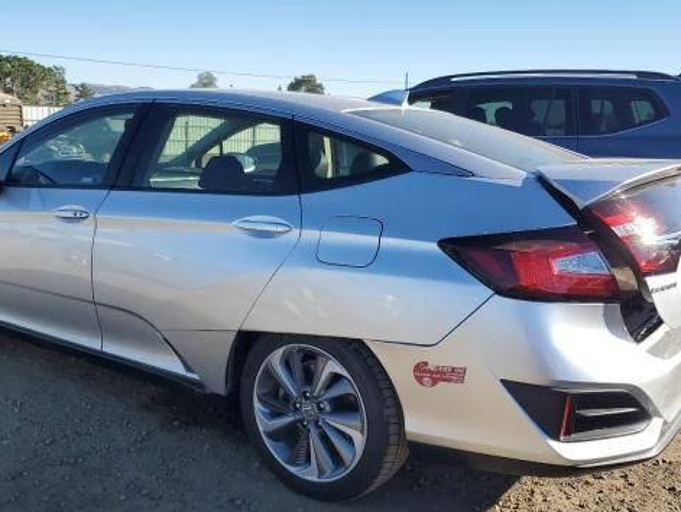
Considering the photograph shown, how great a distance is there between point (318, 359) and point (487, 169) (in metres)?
0.95

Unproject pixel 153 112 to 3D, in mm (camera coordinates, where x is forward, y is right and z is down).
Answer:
(3765, -901, -694)

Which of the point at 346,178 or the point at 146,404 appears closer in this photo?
the point at 346,178

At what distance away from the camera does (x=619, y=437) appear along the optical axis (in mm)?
2664

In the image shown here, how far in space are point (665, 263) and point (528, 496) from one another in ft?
3.71

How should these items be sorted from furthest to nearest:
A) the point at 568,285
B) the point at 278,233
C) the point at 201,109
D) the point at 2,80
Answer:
the point at 2,80 → the point at 201,109 → the point at 278,233 → the point at 568,285

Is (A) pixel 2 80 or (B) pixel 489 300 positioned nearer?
(B) pixel 489 300

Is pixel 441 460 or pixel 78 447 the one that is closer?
pixel 441 460

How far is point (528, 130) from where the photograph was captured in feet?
23.2

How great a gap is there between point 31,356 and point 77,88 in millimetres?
57759

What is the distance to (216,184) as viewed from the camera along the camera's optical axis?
134 inches

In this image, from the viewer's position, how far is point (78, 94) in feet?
170

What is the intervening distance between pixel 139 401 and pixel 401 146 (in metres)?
2.04

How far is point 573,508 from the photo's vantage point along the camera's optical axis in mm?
3163

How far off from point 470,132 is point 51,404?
96.9 inches

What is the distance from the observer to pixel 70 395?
4.05m

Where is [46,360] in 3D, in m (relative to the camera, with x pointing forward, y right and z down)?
(4.55, -1.74, 0.62)

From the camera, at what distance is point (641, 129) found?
646cm

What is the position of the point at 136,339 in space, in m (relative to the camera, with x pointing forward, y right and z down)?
(3.58, -0.95, 0.39)

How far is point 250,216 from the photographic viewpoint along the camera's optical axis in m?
3.16

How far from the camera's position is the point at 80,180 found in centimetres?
396

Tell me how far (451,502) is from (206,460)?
1081mm

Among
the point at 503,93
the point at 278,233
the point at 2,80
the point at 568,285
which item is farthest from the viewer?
the point at 2,80
